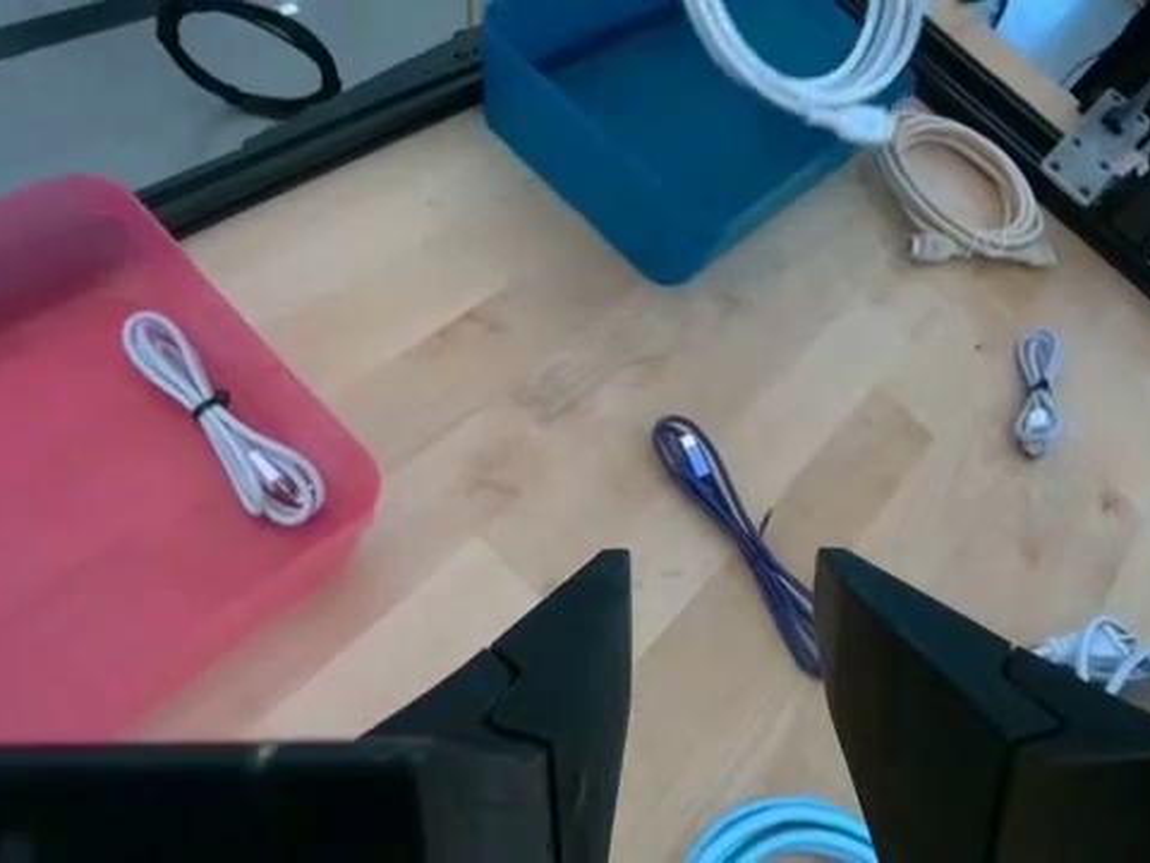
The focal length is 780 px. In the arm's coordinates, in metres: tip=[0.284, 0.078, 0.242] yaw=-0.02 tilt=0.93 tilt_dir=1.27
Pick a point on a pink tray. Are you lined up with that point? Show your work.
Pink tray: pixel (20, 480)
Going straight down, the gripper lands at: (460, 781)
Error right in the image ≈ -0.189 m
Error up in the image ≈ 0.103 m
Image right, in the arm's axes = (cos(yaw), sin(yaw)) = (cos(-0.02), sin(-0.02)) = (1.000, -0.020)
Image up, in the arm's axes = (-sin(yaw), cos(yaw)) = (0.020, 1.000)
Move = error right × image right + error up × image up = -0.189 × (1.000, -0.020) + 0.103 × (0.020, 1.000) = (-0.187, 0.107) m
Goal = tip + move = (0.284, 0.078) + (-0.187, 0.107) = (0.097, 0.185) m
Length of the move = √((-0.187)² + 0.107²) = 0.215 m
Lined up (within 0.02 m)? 0.215 ≥ 0.02, so no
